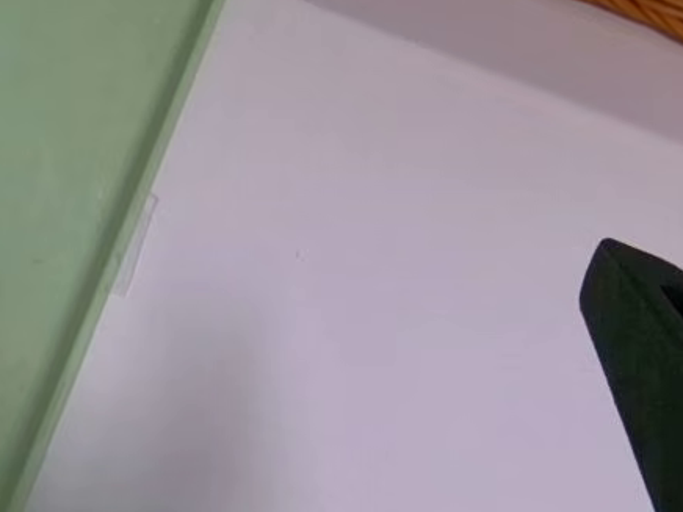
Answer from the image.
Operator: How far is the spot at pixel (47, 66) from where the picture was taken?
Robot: around 26.4 cm
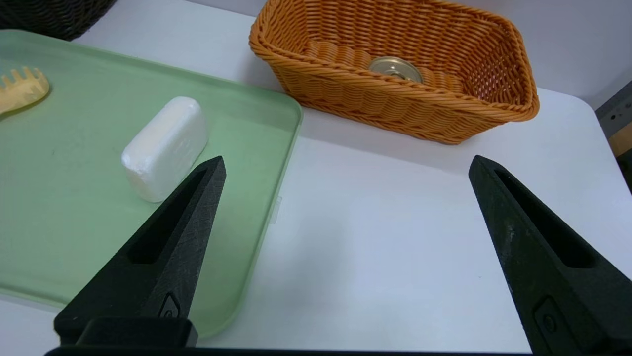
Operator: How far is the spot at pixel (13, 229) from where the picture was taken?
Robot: around 26.2 cm
